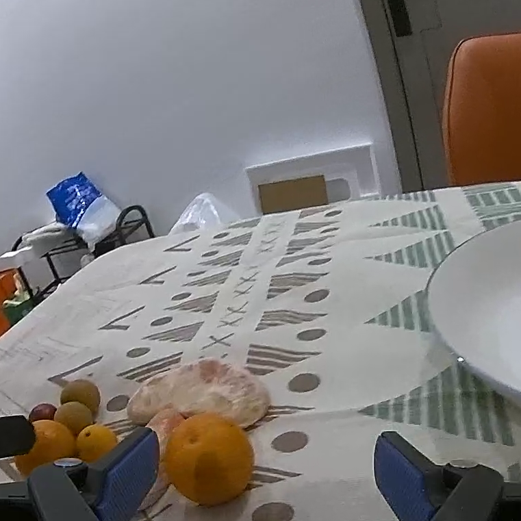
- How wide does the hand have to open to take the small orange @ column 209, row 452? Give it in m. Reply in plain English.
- It measures about 0.041 metres.
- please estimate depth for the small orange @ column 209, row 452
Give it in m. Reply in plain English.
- Somewhere near 0.215 metres.
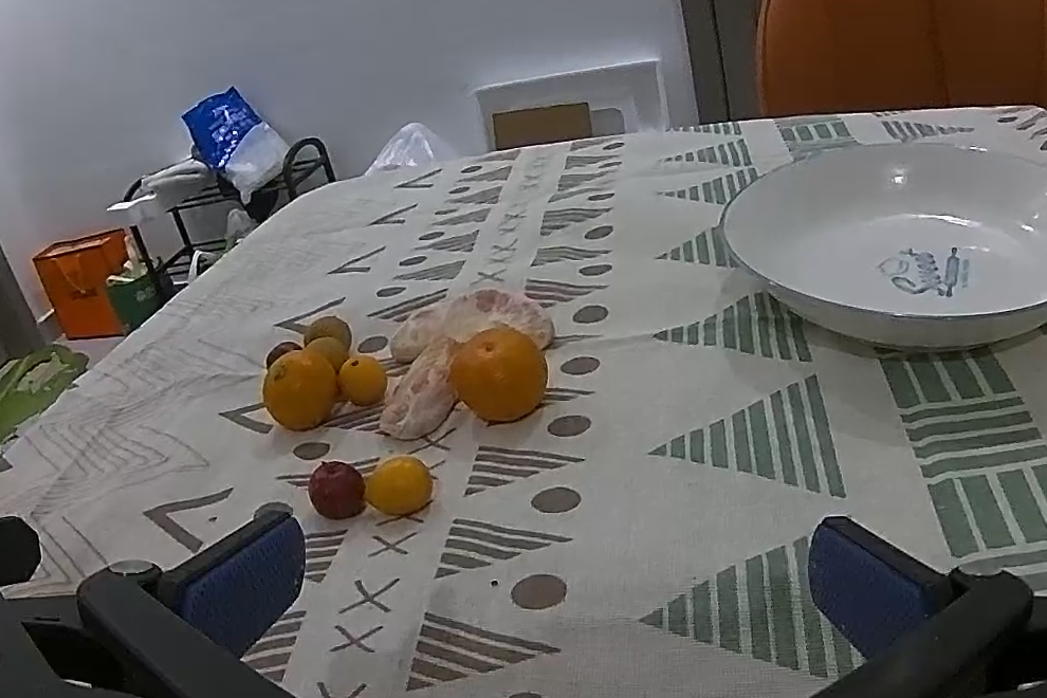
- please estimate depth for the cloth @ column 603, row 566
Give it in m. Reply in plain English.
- Somewhere near 0.265 metres.
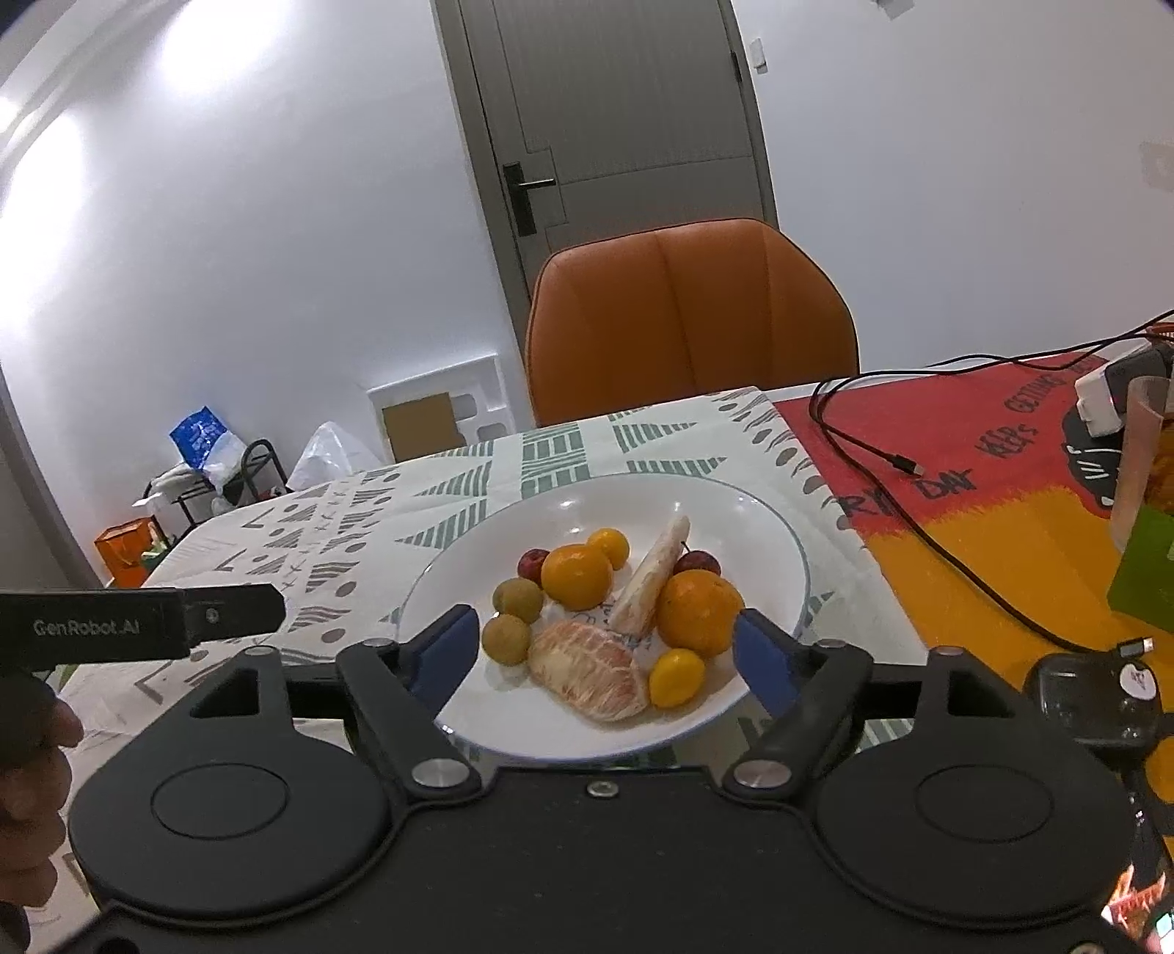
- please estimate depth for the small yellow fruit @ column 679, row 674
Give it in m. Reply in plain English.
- Somewhere near 0.221 metres.
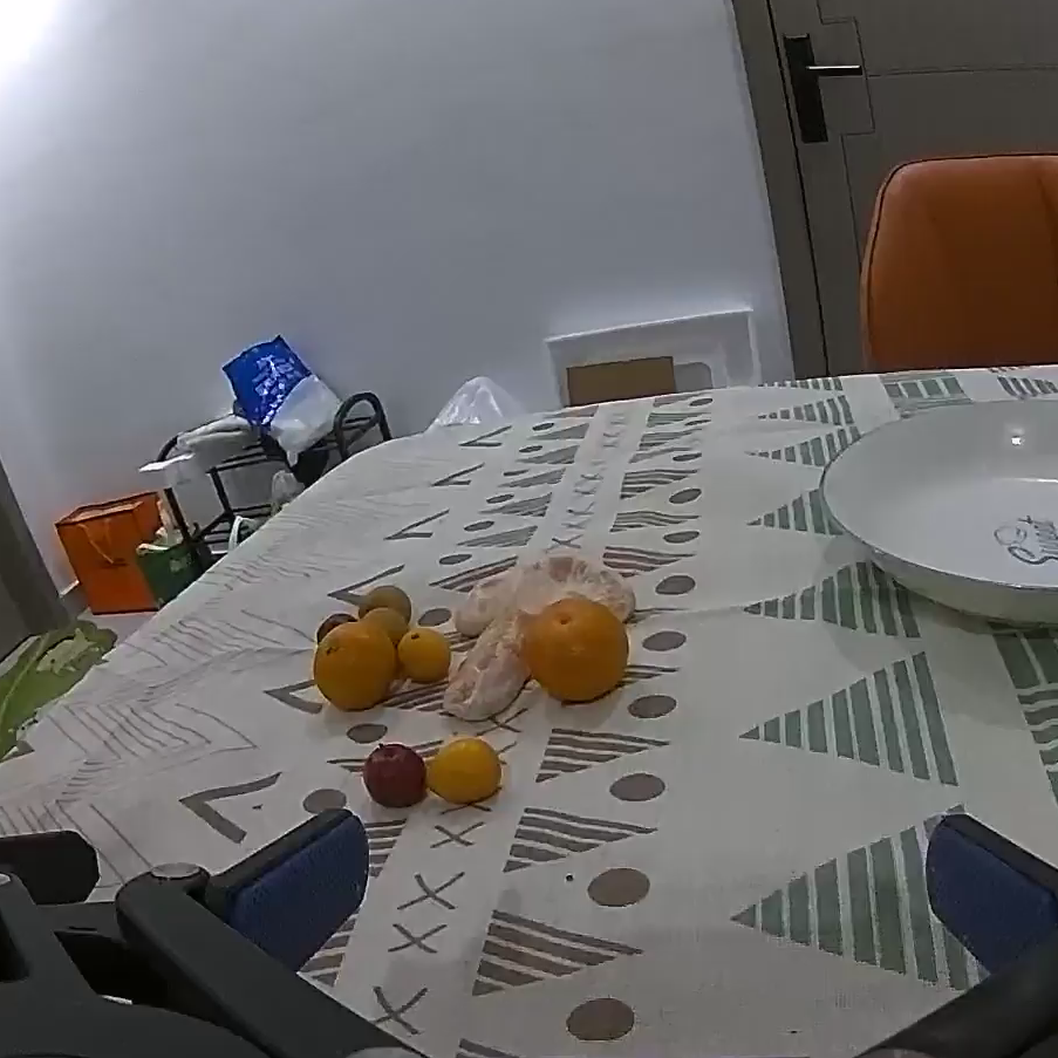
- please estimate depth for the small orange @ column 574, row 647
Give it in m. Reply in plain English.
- Somewhere near 0.340 metres.
